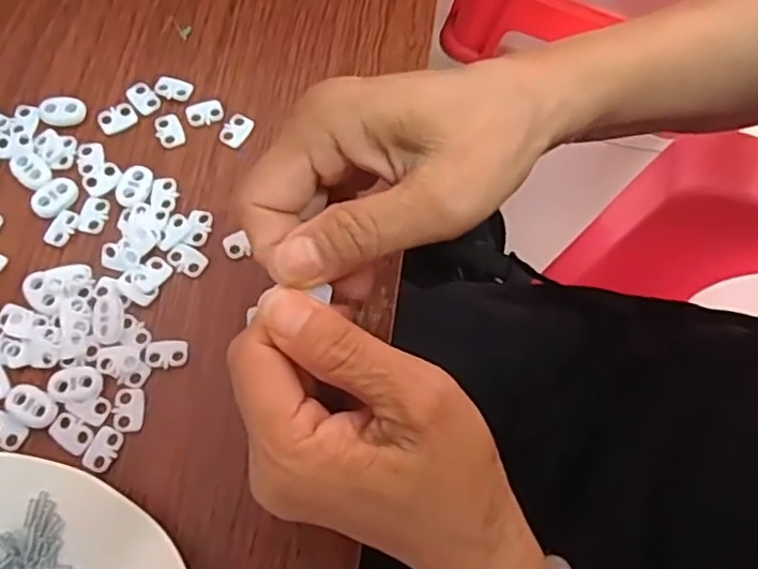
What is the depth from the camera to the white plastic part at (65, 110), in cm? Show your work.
Edge pixels: (39, 113), (87, 110)
Physical size across the view ≈ 2.4 cm
Size in pixels = sqrt((87 - 39)^2 + (113 - 110)^2) = 48 px
Focal length ≈ 670 px
Distance = focal length * physical size / size in pixels = 670 * 2.4 / 48 = 33.5 cm
